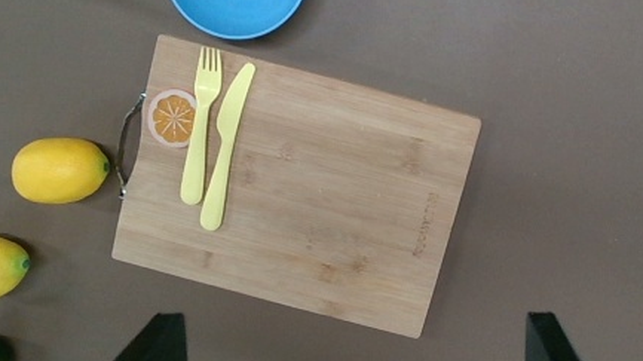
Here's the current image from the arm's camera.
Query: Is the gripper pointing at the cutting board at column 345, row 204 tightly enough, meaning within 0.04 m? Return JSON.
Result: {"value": false}
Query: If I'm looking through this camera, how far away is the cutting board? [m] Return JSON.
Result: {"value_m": 0.579}
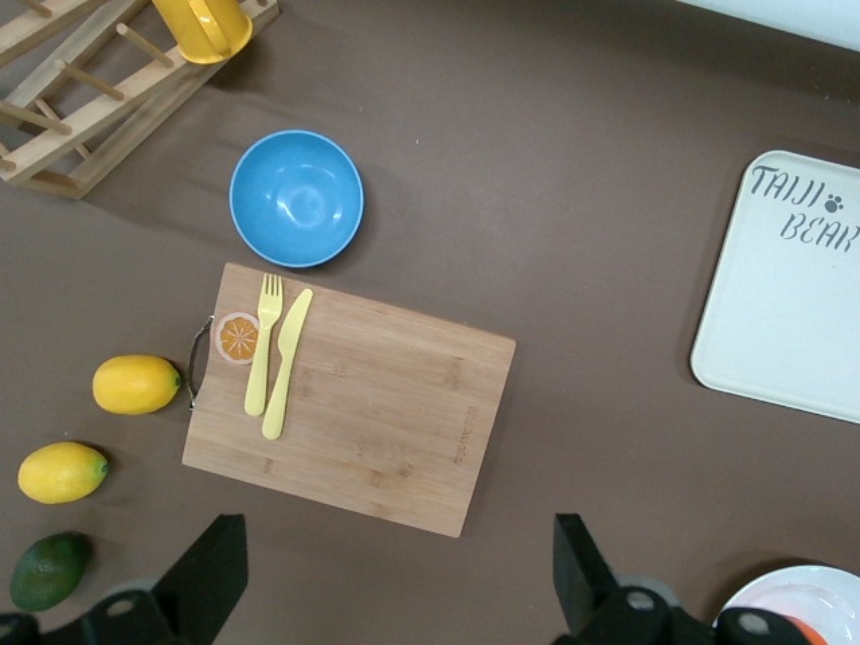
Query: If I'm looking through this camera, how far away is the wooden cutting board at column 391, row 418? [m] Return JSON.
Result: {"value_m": 0.582}
